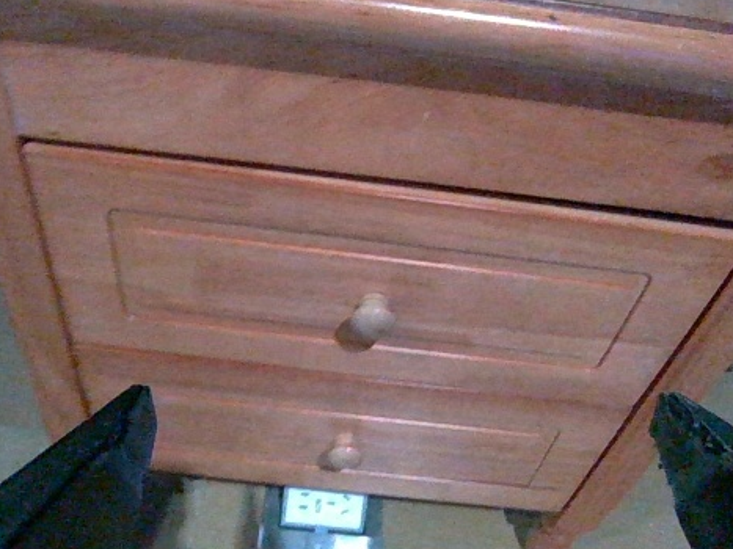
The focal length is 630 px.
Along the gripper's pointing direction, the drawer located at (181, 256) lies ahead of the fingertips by 0.228 m.
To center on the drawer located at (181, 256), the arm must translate left.
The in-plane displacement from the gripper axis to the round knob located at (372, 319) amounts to 0.006 m to the right and 0.119 m down.
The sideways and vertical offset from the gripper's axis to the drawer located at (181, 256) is 0.099 m to the left and 0.091 m down.
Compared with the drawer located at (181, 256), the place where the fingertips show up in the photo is lower.
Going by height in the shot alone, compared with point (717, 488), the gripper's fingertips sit higher.
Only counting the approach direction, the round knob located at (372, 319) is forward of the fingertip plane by 0.208 m.
